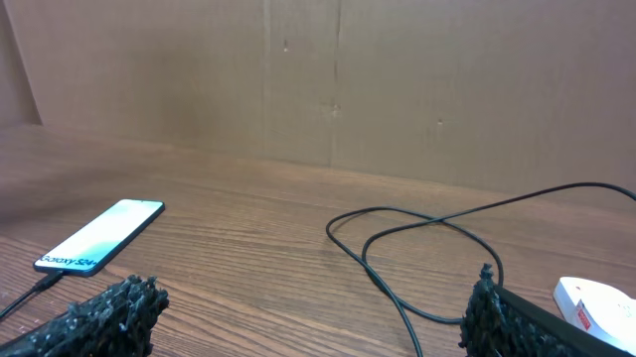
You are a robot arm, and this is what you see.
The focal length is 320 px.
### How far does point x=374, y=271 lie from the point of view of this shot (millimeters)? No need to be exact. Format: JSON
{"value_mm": 384}

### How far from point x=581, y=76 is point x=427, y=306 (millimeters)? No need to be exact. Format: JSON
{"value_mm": 438}

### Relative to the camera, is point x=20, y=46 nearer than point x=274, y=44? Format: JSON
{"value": false}

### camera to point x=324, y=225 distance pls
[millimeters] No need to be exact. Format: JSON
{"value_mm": 468}

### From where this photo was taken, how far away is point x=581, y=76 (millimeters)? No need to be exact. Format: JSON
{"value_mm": 489}

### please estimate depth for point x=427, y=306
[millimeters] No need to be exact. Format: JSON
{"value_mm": 335}

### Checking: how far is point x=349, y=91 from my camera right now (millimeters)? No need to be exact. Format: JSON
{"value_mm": 603}

